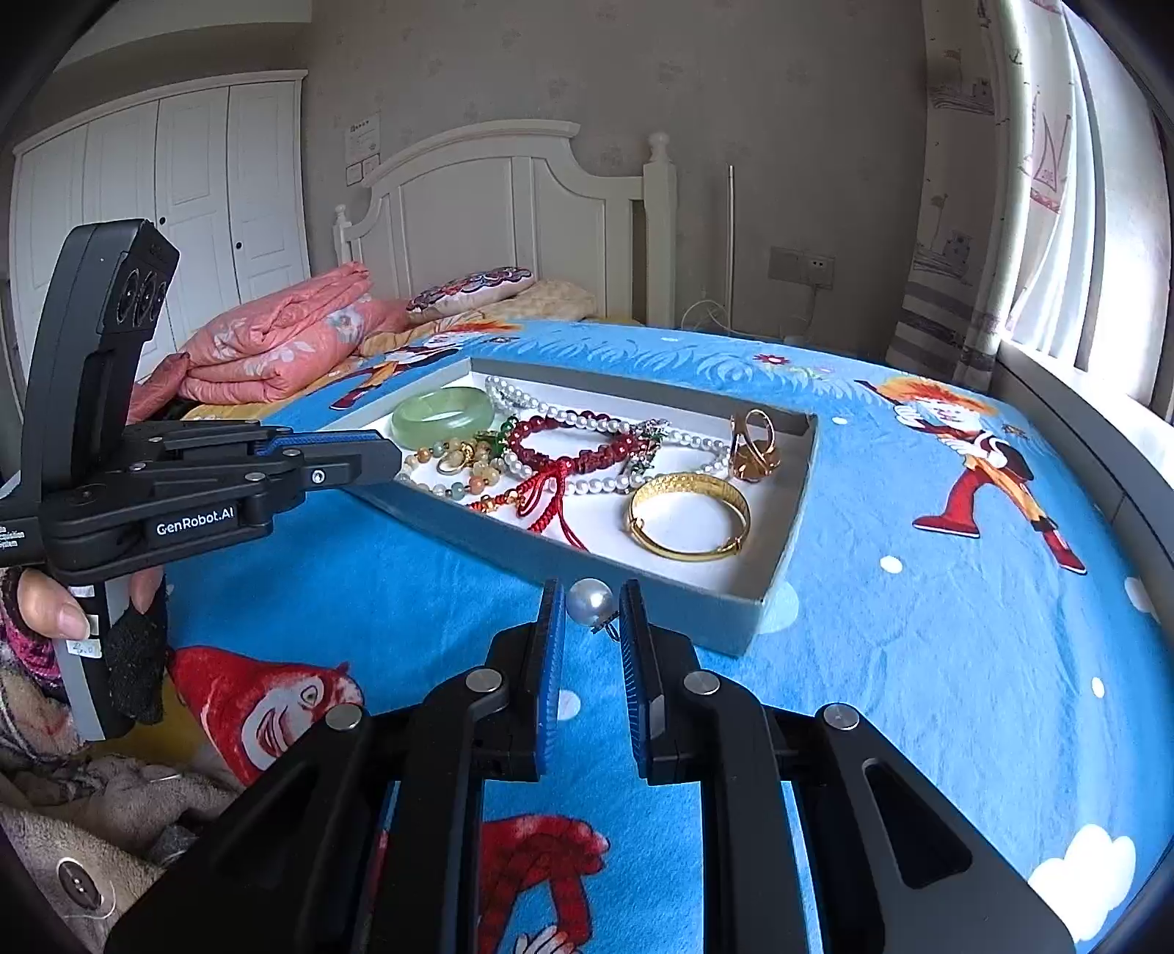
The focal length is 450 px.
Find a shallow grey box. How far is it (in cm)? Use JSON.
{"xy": [719, 621], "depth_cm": 14.7}
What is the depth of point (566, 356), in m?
0.47
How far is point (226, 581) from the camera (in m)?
0.19
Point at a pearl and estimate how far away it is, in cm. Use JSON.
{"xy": [588, 601], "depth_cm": 12.1}
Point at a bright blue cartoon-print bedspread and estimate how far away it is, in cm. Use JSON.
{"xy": [935, 601], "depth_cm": 16.3}
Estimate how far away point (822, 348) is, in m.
1.04
